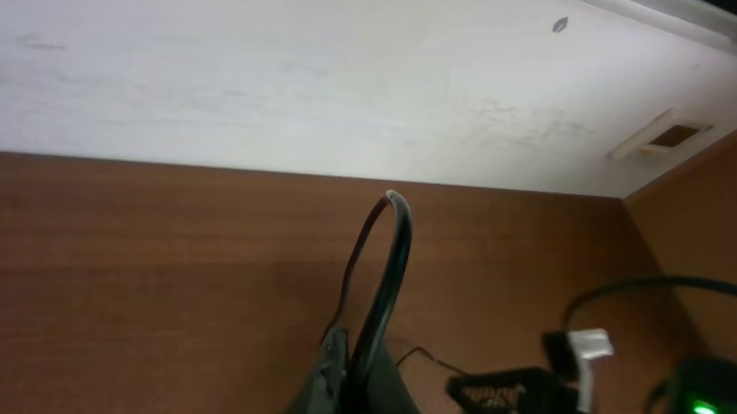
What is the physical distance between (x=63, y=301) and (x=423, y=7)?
49.6cm

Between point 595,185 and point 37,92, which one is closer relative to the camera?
point 37,92

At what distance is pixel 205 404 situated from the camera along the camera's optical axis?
1.375 ft

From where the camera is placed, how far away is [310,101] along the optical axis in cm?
50.3

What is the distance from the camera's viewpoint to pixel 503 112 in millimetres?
597

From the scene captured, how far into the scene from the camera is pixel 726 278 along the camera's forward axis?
0.778 meters

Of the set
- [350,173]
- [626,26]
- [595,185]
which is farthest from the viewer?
[595,185]

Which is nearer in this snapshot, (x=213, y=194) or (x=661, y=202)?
(x=213, y=194)

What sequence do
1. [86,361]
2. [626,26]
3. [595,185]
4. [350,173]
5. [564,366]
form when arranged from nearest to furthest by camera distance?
1. [564,366]
2. [86,361]
3. [626,26]
4. [350,173]
5. [595,185]

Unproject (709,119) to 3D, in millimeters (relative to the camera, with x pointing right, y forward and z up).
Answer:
(622, 729, 160)

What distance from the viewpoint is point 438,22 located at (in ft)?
1.442

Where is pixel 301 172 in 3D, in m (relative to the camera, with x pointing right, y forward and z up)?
(-0.106, 0.627, 0.055)

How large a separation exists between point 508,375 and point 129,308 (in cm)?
40.0

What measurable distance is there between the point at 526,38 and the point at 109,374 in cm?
59.8

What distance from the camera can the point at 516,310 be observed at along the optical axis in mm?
654

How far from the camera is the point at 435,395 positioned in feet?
1.719

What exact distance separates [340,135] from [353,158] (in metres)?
0.062

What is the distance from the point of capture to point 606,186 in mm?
895

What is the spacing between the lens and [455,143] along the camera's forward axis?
0.644 meters

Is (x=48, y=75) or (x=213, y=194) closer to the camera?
(x=48, y=75)

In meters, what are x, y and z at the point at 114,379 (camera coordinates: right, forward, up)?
(-0.260, 0.400, -0.177)

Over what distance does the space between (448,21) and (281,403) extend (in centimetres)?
46.9

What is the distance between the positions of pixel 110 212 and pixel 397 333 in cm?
40.2
